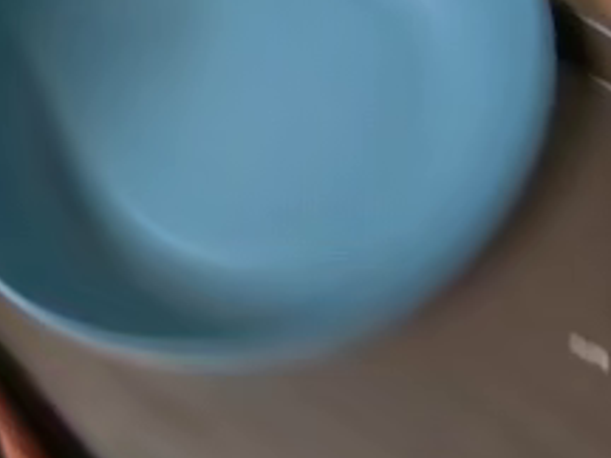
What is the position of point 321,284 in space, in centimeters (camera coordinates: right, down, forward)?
(0.6, 1.8, 30.7)

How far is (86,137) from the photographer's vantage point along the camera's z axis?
334 millimetres

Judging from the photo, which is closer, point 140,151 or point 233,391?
point 233,391

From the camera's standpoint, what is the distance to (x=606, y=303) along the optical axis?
298 millimetres

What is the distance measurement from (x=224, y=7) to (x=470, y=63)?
98 mm

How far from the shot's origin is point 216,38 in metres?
0.34

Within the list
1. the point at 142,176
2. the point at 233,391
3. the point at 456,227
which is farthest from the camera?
the point at 142,176

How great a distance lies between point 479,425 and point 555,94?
0.12 meters

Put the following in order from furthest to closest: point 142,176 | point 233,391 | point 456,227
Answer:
point 142,176 > point 233,391 > point 456,227

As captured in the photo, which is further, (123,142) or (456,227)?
(123,142)

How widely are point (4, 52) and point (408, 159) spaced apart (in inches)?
5.65

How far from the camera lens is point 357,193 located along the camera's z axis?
1.041ft

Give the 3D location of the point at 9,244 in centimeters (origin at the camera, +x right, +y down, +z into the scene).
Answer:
(-9.2, 0.4, 30.0)

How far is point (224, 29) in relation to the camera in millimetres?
345

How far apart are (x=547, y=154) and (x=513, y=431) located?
0.314 feet

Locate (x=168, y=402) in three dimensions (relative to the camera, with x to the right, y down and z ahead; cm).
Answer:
(-4.4, 5.6, 31.1)

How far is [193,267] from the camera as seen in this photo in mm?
319

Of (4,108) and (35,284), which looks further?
(4,108)

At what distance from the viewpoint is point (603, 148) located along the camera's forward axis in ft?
1.03

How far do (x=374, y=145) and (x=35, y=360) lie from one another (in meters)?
0.14

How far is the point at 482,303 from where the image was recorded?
0.30 metres

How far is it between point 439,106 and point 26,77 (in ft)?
0.47

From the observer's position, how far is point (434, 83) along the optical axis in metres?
0.32
